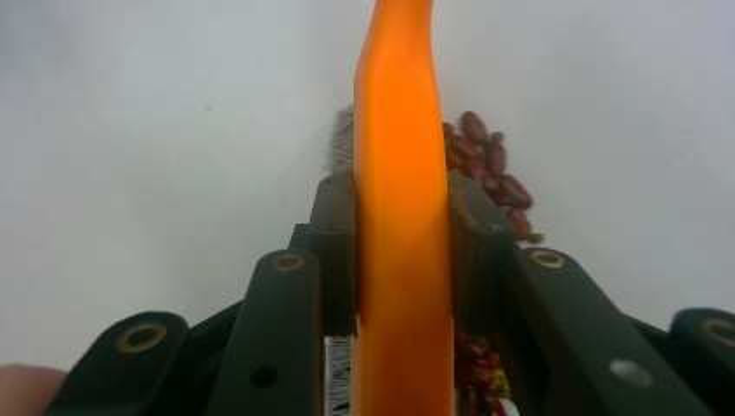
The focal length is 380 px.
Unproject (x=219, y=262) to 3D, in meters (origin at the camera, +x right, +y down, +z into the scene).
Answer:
(-0.063, 0.023, 0.159)

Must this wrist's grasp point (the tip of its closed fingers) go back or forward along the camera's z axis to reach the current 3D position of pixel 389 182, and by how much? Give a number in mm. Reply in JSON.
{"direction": "back", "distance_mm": 30}

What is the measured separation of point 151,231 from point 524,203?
0.160m

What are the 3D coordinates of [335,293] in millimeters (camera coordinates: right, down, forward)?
(-6, 17, 76)

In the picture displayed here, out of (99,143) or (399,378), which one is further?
(99,143)

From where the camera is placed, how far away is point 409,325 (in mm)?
83

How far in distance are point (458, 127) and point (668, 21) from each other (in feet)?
0.354

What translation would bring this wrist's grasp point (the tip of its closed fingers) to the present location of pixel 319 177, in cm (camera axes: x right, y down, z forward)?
(-2.9, -2.0, 5.2)

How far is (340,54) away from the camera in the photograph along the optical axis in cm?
17.9

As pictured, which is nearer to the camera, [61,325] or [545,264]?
[545,264]

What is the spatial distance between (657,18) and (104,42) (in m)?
0.269

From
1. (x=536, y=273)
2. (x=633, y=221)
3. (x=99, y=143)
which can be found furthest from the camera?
(x=99, y=143)

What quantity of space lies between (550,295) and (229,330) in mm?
56

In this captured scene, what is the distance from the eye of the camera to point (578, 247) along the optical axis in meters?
0.148

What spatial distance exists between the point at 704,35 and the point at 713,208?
3.15 inches

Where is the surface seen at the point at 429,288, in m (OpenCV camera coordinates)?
(0.014, 0.018, 0.083)

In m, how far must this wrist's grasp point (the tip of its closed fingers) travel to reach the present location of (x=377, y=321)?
0.035

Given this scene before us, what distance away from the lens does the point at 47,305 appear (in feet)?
0.529

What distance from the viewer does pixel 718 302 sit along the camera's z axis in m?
0.139

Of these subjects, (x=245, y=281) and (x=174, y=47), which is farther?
(x=174, y=47)

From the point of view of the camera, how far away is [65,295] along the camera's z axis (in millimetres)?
162

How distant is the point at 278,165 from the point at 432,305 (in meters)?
0.108

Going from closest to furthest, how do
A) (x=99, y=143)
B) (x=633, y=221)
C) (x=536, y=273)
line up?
(x=536, y=273)
(x=633, y=221)
(x=99, y=143)

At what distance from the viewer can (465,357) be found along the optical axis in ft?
0.416

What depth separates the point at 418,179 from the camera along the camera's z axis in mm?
83

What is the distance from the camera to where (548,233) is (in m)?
0.150

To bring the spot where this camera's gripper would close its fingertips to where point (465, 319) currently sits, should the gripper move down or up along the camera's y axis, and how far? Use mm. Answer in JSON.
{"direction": "down", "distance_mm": 17}
